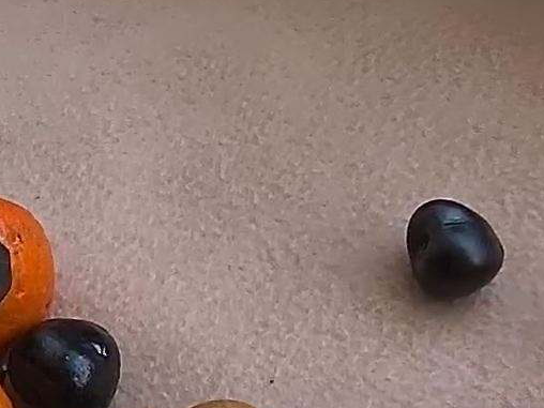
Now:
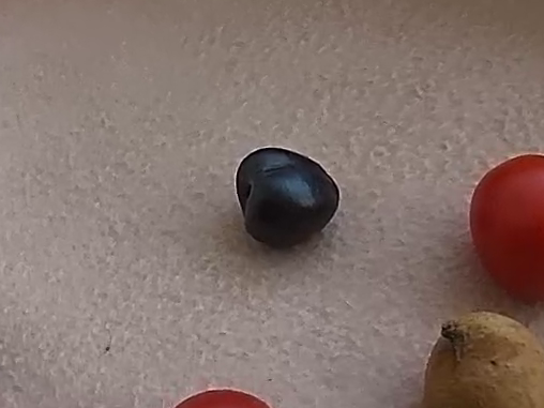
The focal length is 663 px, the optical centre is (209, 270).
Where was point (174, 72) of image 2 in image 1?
[329, 97]
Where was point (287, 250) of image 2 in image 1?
[448, 302]
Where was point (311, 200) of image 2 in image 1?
[480, 258]
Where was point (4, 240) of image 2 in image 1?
[153, 249]
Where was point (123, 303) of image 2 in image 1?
[286, 335]
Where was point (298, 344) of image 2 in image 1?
[459, 398]
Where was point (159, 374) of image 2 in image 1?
out of view
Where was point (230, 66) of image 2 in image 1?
[386, 101]
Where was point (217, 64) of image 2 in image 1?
[373, 97]
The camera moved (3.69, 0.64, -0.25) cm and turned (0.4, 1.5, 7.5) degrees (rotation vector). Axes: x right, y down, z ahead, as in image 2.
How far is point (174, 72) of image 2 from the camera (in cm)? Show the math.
Match in image 1: (329, 97)
Lens distortion: too large to triangulate
Estimated depth ~ 20.9 cm
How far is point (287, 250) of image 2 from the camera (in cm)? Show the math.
Match in image 1: (448, 302)
Lens distortion: too large to triangulate
Estimated depth ~ 16.1 cm
